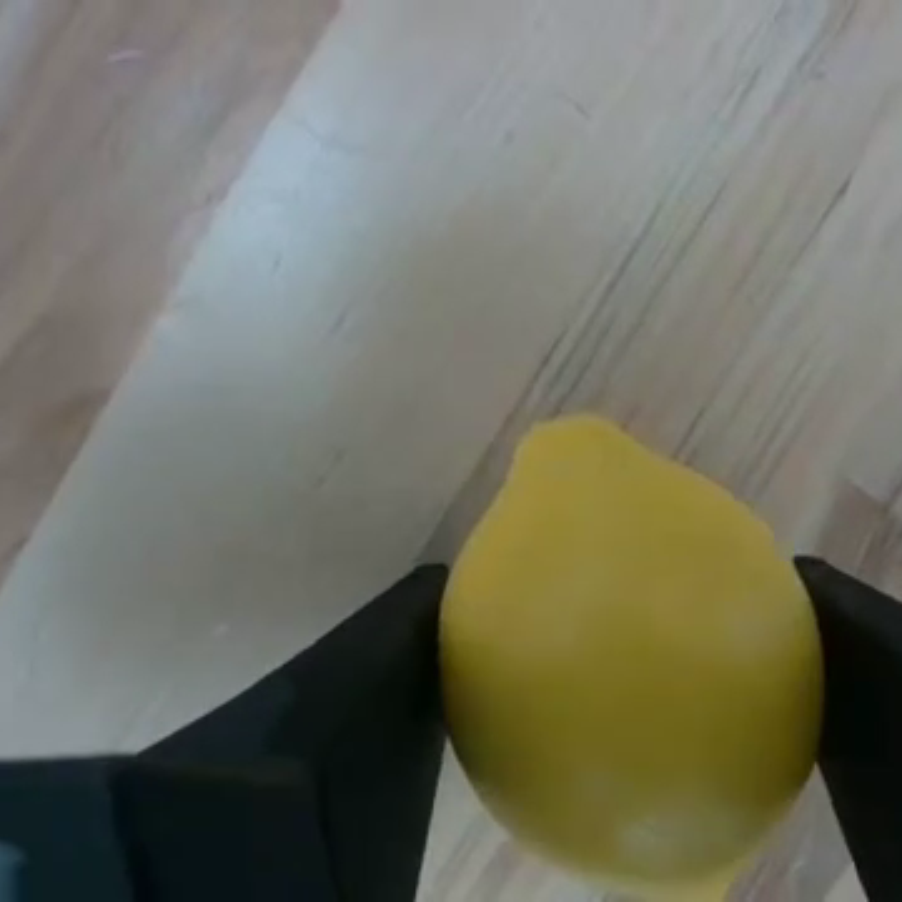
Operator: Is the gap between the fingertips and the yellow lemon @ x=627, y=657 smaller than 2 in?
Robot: Yes
